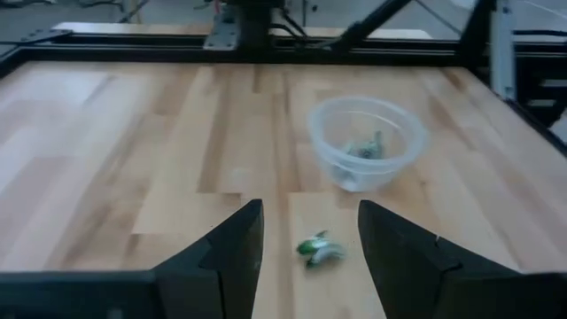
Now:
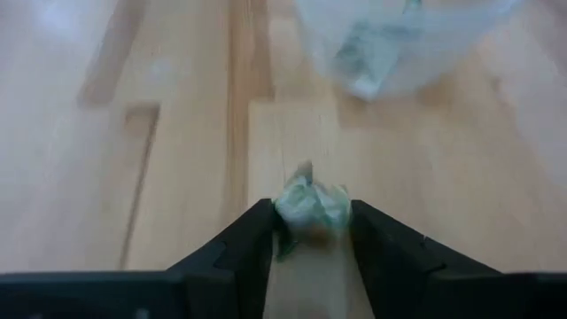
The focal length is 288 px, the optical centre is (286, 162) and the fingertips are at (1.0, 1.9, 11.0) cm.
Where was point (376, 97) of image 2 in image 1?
[356, 190]
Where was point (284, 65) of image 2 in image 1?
[306, 172]
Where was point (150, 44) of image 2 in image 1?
[231, 158]
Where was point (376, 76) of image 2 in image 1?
[355, 180]
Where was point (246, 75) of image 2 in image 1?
[285, 177]
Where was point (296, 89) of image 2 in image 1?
[313, 185]
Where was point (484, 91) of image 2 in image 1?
[415, 189]
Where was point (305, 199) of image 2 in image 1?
[321, 240]
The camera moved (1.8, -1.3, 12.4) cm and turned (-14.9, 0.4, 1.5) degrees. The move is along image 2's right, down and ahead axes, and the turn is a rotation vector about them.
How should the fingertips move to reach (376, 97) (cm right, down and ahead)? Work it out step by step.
Match in image 1: (356, 190)
Lens distortion: small
Without the rotation = (356, 190) rotated by (14.9, -0.4, -1.5) degrees = (354, 113)
Disparity in x = 354 - 376 = -22 px
Pixels from centre = 354 - 286 = 68 px
Depth = (focal length · move right - pixels from centre · move ahead) / disparity = (288 · 1.8 - 68 · 12.4) / (-22) = (518.4 - 843.2) / (-22) = -324.8 / (-22) = 14.8 cm
Right of the camera = (x - centre x) · depth / focal length = (376 - 286) · 14.8 / 288 = 4.6 cm
Down from the camera = (y - centre y) · depth / focal length = (97 - 162) · 14.8 / 288 = -3.3 cm
Offset = (right, down, depth) - fingertips = (4.6, -3.3, 14.8) - (1.0, 1.9, 11.0) = (3.6, -5.2, 3.8) cm
Between the fingers? no
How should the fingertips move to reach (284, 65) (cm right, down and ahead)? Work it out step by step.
Match in image 1: (306, 172)
Lens distortion: small
Without the rotation = (306, 172) rotated by (14.9, -0.4, -1.5) degrees = (304, 95)
Disparity in y = 95 - 65 = 30 px
Pixels from centre = 95 - 162 = -67 px
Depth = (focal length · move down - pixels from centre · move ahead) / disparity = (288 · (-1.3) - (-67) · 12.4) / 30 = (-374.4 - (-830.8)) / 30 = 456.4 / 30 = 15.2 cm
Right of the camera = (x - centre x) · depth / focal length = (284 - 286) · 15.2 / 288 = -0.1 cm
Down from the camera = (y - centre y) · depth / focal length = (65 - 162) · 15.2 / 288 = -5.1 cm
Offset = (right, down, depth) - fingertips = (-0.1, -5.1, 15.2) - (1.0, 1.9, 11.0) = (-1.1, -7.0, 4.2) cm
Between the fingers? no
